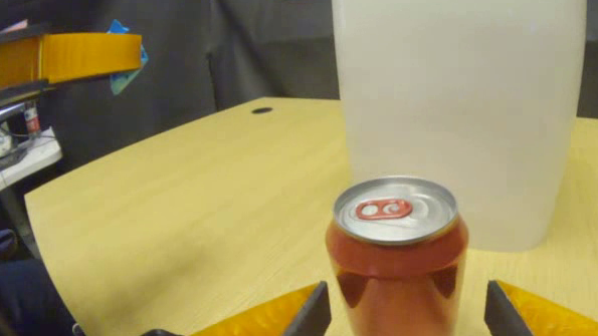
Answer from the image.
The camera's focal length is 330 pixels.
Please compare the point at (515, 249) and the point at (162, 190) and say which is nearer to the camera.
Looking at the point at (515, 249) and the point at (162, 190), the camera sits closer to the point at (515, 249).

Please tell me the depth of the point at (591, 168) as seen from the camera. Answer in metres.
From where the picture was taken, the point at (591, 168) is about 0.271 meters away.

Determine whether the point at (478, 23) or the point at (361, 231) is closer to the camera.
Looking at the point at (478, 23) and the point at (361, 231), the camera sits closer to the point at (361, 231).

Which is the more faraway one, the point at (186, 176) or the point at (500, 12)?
Comparing how far the point at (186, 176) and the point at (500, 12) are from the camera, the farther is the point at (186, 176).

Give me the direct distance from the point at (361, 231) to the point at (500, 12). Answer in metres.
The direct distance between the point at (361, 231) and the point at (500, 12) works out to 0.158 meters.

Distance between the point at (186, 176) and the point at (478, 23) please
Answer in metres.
The Euclidean distance from the point at (186, 176) to the point at (478, 23) measures 0.442 meters.

